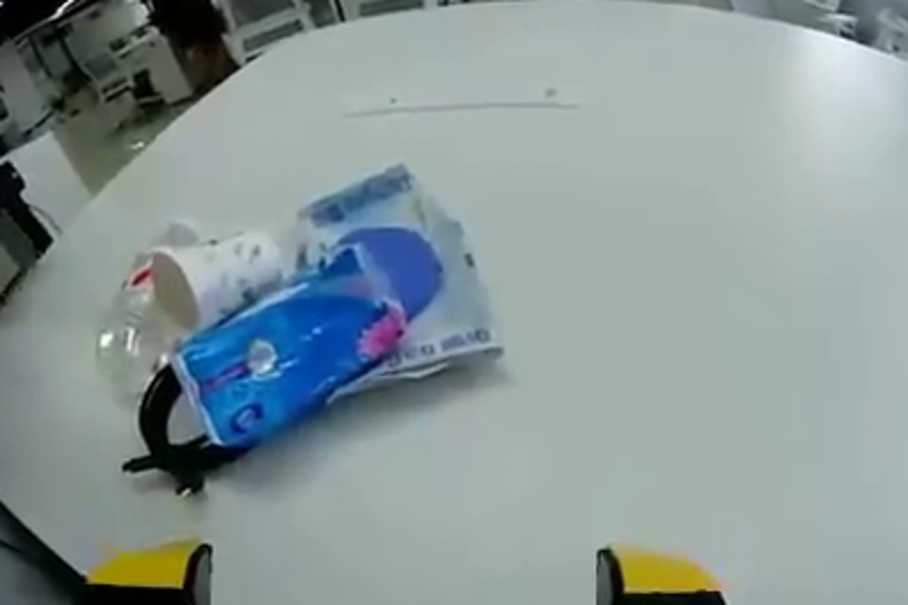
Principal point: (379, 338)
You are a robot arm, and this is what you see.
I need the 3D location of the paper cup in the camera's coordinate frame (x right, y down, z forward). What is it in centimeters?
(-12.2, -4.2, 30.3)
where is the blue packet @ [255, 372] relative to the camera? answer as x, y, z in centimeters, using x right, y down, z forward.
(-7.8, 1.6, 26.7)
